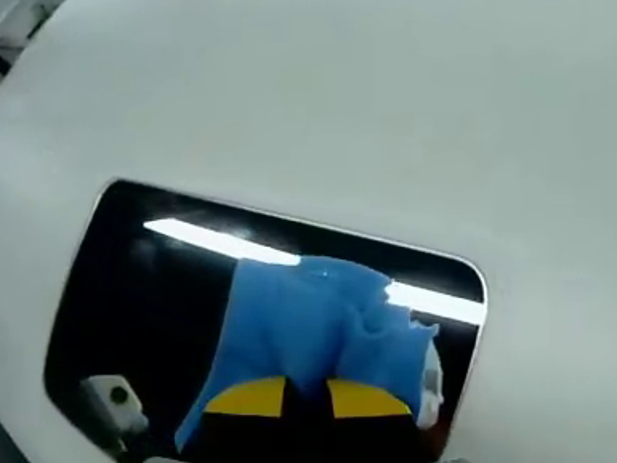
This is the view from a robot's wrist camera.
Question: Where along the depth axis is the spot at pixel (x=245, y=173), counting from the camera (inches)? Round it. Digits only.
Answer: 7

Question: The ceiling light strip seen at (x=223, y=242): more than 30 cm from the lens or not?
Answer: No.

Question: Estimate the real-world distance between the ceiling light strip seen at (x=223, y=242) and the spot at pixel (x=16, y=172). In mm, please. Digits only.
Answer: 293

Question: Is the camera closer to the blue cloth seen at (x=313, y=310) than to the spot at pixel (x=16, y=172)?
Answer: Yes.

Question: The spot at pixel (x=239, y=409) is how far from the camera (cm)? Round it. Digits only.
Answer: 9

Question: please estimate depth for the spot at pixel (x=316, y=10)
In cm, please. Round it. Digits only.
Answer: 22

